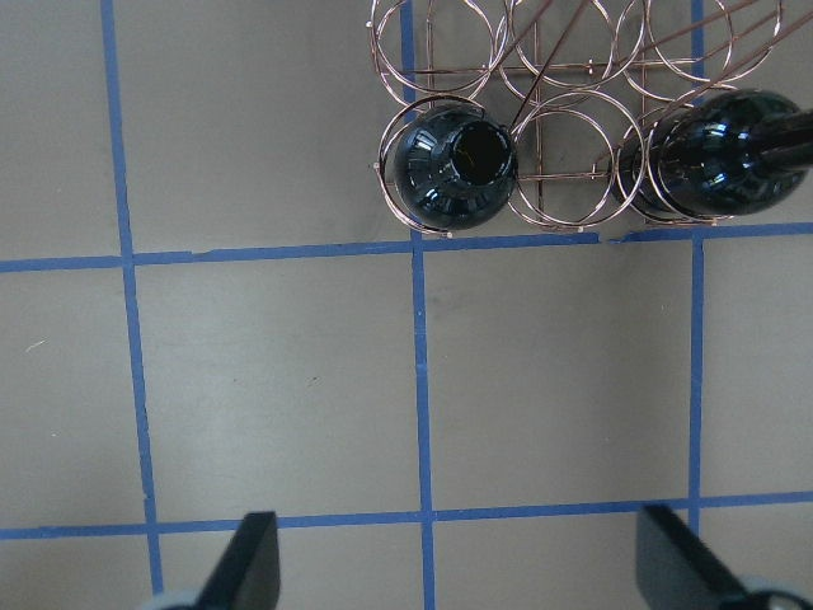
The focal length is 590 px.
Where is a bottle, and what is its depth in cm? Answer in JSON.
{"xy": [455, 158], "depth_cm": 23.7}
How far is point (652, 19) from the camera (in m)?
0.48
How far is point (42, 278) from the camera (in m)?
0.49
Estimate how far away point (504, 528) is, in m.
0.52
